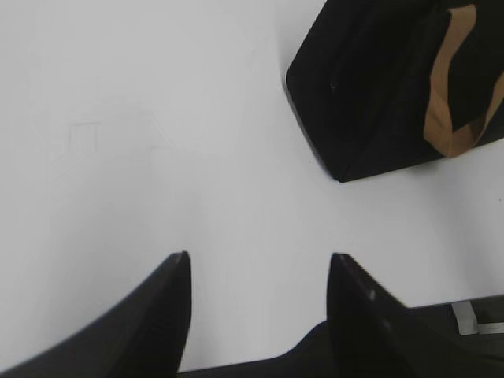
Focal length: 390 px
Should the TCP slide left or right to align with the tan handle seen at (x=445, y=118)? Pretty sure it's right.
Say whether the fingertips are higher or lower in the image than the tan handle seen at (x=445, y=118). The fingertips are lower in the image.
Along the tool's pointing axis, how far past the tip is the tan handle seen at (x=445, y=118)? 0.293m along the approach axis.
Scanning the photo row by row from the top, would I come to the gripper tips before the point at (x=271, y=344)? Yes.
